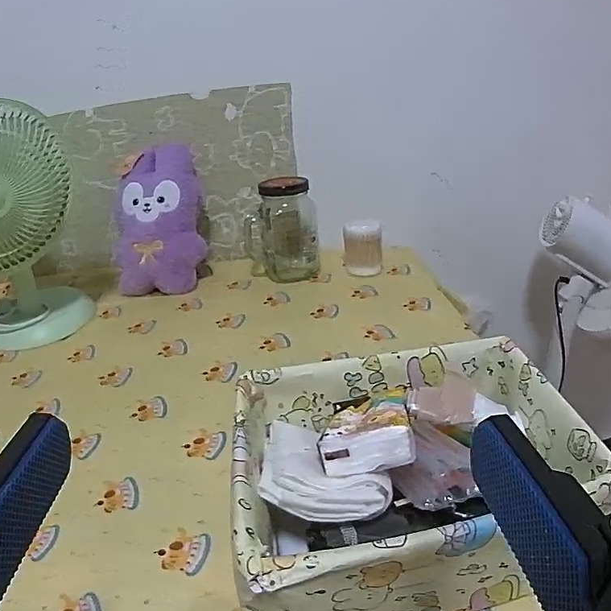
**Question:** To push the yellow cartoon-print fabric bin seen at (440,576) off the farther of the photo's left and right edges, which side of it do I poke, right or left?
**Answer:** Right

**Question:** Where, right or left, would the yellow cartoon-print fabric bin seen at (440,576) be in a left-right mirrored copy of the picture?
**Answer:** Left

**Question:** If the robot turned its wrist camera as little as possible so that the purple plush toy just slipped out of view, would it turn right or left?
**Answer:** Right

